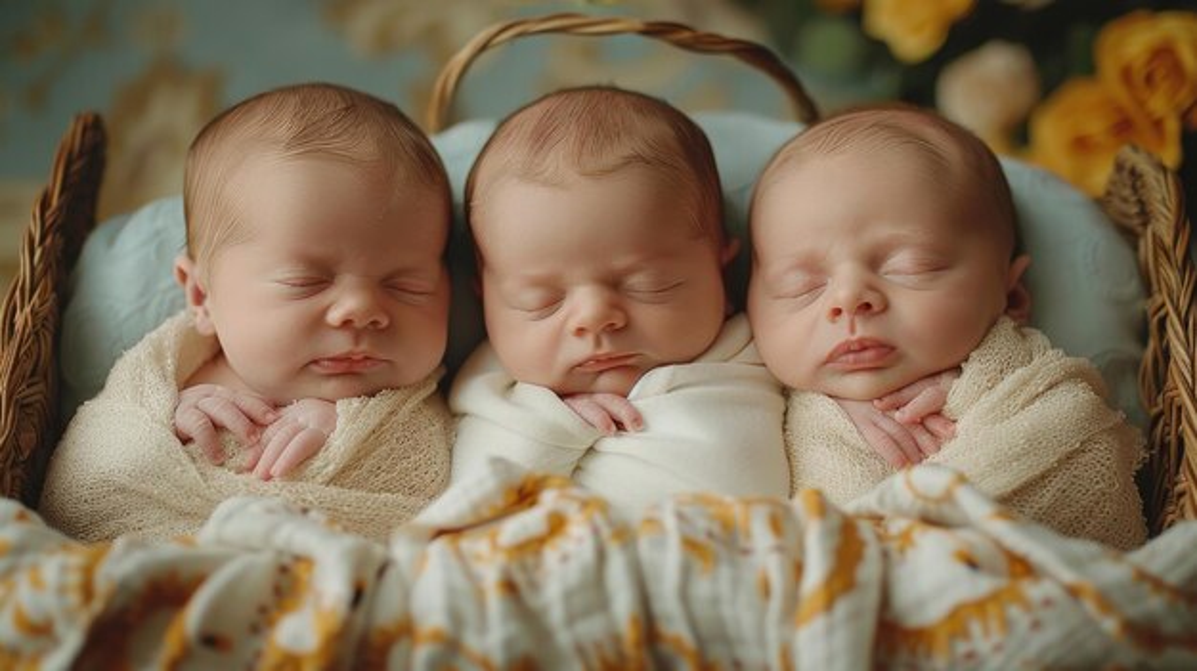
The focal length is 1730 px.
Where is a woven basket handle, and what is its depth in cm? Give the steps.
Position in the image: (605, 29)
Endpoints: (440, 71), (784, 64)
Span in pixels = √((784 - 440)² + (71 - 64)²) = 344 px
Physical span ≈ 15.3 cm
Distance = focal length · physical span / span in pixels = 1730 · 15.3 / 344 = 76.9 cm
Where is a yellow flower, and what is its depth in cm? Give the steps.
Position in the image: (1094, 132)
Endpoints: (1029, 130), (1178, 136)
Span in pixels = √((1178 - 1029)² + (136 - 130)²) = 149 px
Physical span ≈ 7.9 cm
Distance = focal length · physical span / span in pixels = 1730 · 7.9 / 149 = 91.7 cm
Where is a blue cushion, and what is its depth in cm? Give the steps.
Position in the image: (740, 144)
Endpoints: (75, 274), (1131, 251)
Span in pixels = √((1131 - 75)² + (274 - 251)²) = 1056 px
Physical span ≈ 43.6 cm
Distance = focal length · physical span / span in pixels = 1730 · 43.6 / 1056 = 71.4 cm
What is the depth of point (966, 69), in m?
0.933
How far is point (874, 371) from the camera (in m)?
0.659
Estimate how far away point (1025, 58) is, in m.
0.924
